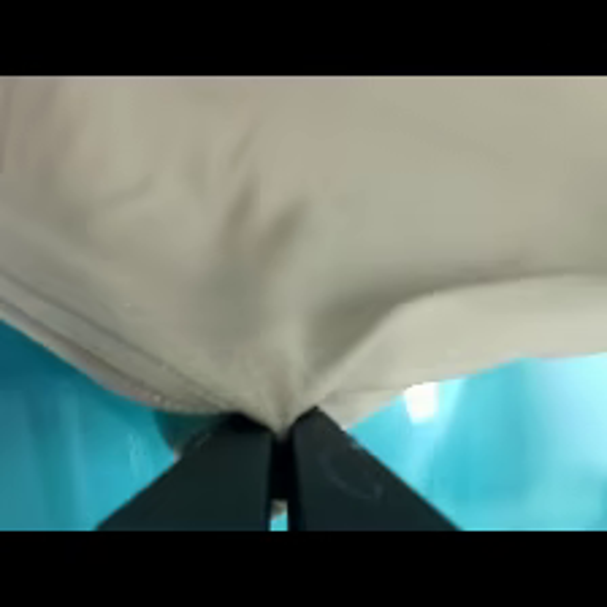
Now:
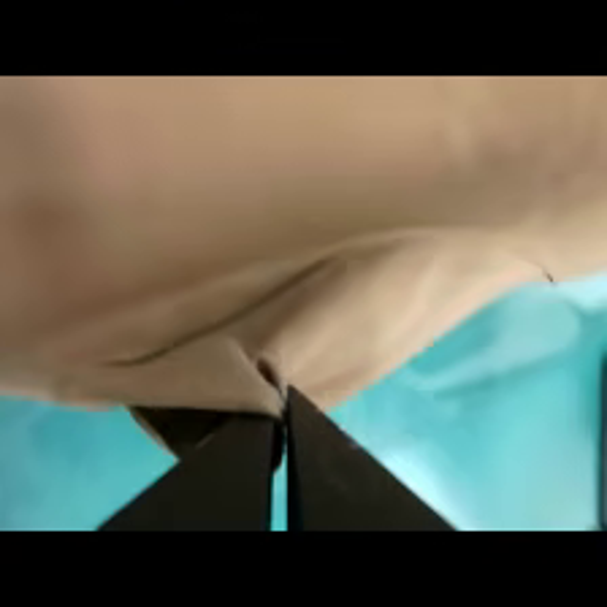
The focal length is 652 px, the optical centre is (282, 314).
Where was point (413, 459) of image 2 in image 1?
out of view
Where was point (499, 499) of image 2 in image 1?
out of view
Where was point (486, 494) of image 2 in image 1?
out of view
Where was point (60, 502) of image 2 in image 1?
out of view
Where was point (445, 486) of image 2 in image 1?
out of view
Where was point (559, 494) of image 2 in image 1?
out of view
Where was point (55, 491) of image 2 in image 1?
out of view
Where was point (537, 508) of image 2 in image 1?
out of view
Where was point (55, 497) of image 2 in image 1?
out of view
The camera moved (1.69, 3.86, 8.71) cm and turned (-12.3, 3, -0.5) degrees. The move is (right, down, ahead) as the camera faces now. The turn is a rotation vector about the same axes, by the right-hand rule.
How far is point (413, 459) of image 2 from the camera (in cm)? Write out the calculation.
Same point in image 1: out of view, so can't triangulate
Depth ~ 44.0 cm
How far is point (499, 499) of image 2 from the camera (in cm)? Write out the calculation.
Same point in image 1: out of view, so can't triangulate
Depth ~ 49.8 cm
